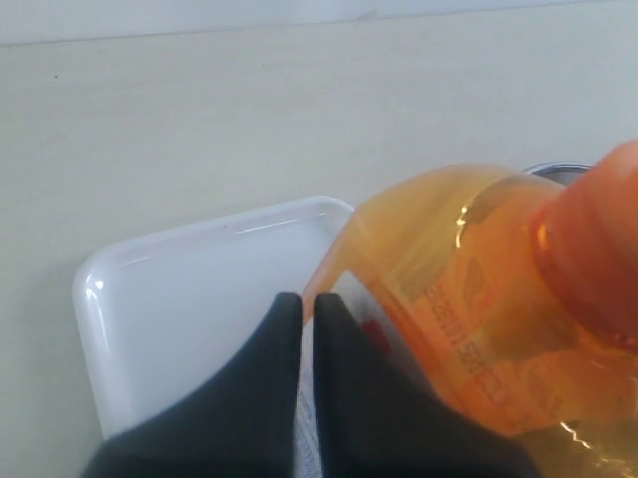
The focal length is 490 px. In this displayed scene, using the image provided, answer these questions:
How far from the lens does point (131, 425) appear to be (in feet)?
0.877

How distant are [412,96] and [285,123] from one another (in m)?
0.149

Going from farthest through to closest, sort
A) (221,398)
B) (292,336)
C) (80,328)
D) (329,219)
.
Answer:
(329,219)
(80,328)
(292,336)
(221,398)

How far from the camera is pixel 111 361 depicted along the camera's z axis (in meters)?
0.283

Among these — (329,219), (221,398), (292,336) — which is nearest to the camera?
(221,398)

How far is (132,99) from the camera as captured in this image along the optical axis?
1.347ft

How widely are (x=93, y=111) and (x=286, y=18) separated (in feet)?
0.727

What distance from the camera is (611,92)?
0.603 meters

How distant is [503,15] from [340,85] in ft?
1.019

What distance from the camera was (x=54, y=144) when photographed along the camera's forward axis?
1.199 ft

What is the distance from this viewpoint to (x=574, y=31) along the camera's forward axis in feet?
2.223

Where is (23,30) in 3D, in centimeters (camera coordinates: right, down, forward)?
(-23.3, -14.9, 39.4)

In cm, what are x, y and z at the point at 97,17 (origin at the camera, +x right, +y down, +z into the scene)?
(-18.1, -16.5, 40.9)

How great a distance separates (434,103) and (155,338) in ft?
1.175

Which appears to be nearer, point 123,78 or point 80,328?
point 80,328

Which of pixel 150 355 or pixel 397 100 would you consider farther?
pixel 397 100

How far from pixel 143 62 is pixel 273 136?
0.446 ft

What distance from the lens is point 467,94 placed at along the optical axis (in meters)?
0.531

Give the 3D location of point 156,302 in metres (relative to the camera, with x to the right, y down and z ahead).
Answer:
(-0.102, 0.054, 0.311)

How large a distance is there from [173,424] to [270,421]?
12mm

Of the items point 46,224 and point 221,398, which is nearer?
point 221,398

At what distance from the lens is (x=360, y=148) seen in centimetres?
44.1

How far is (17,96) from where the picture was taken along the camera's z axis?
15.08 inches
